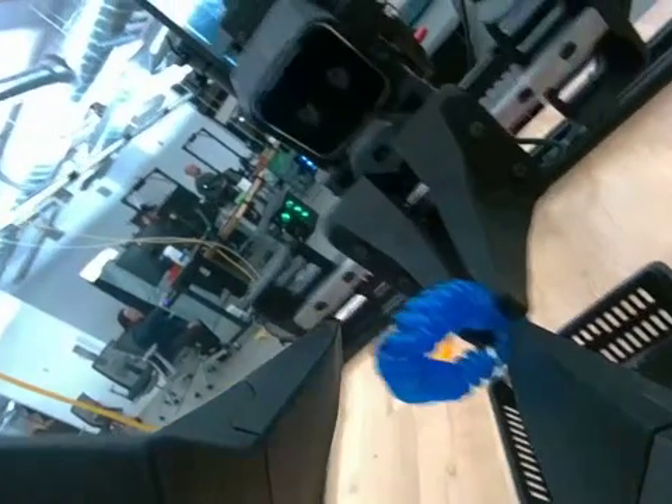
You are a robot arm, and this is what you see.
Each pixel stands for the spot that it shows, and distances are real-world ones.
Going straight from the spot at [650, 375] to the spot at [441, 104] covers 266 mm.
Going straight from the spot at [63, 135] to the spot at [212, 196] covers 1466 mm.
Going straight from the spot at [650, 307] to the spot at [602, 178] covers 209 mm.
